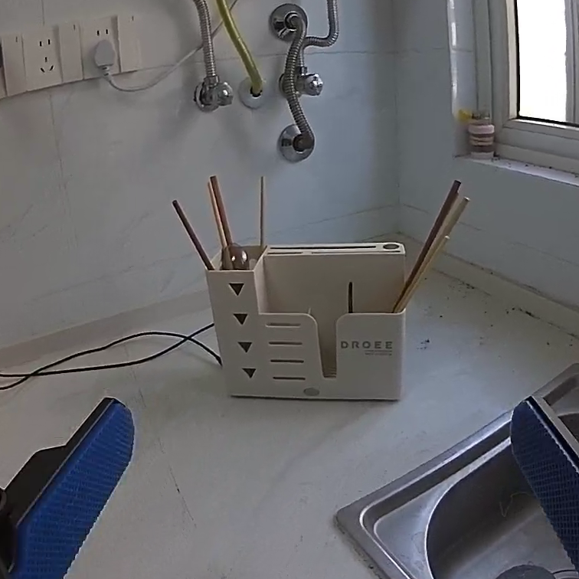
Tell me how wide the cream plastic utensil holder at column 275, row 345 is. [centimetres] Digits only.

20.6

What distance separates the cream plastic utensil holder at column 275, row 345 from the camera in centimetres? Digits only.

51.5

